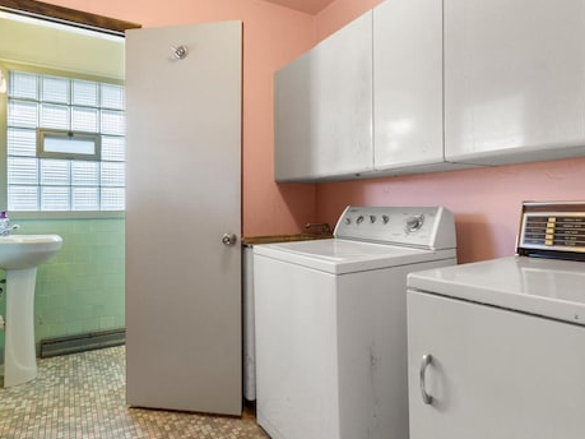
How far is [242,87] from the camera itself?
2.22m

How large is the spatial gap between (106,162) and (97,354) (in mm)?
1502

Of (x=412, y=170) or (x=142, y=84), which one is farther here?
(x=142, y=84)

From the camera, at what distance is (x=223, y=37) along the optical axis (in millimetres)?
2025

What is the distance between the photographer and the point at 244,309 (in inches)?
81.3

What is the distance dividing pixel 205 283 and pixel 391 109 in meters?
1.28

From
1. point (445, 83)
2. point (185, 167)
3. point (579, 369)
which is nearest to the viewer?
point (579, 369)

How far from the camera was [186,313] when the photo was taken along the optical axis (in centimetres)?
204

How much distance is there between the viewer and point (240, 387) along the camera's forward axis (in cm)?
201

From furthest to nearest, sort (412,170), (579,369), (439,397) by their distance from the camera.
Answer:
(412,170), (439,397), (579,369)

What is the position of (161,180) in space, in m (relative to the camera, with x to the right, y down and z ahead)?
(-0.71, -0.21, 2.04)

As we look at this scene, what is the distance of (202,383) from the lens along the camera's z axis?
2.03m

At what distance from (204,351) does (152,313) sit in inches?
13.8

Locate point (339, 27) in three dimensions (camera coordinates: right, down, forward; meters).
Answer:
(0.30, -1.22, 2.42)

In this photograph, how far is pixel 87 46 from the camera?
2.97 m

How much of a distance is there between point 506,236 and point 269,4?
2.02m

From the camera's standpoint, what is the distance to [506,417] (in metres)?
0.85

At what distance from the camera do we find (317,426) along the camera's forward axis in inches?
55.9

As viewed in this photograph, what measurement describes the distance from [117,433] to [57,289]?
1.49 meters

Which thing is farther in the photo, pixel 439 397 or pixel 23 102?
pixel 23 102

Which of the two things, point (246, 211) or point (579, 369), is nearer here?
point (579, 369)

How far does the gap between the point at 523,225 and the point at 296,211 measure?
4.69ft

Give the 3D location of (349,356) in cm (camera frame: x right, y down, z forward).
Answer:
(20, 48, 131)
